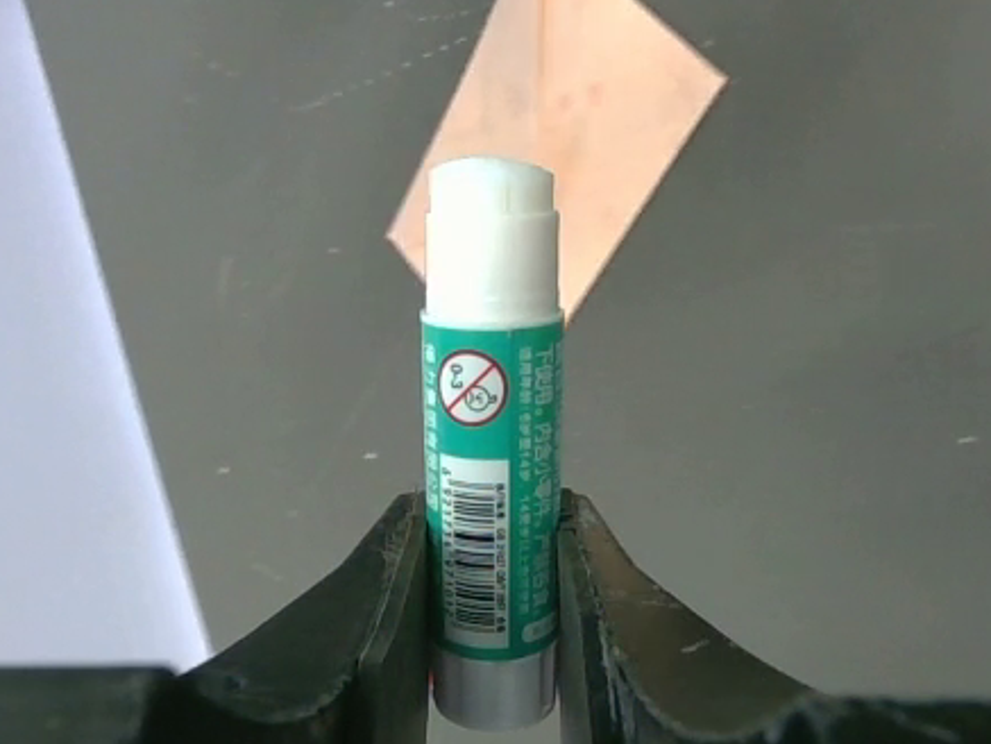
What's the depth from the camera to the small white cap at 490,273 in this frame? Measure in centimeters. Around 11.3 cm
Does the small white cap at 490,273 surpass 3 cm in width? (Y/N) N
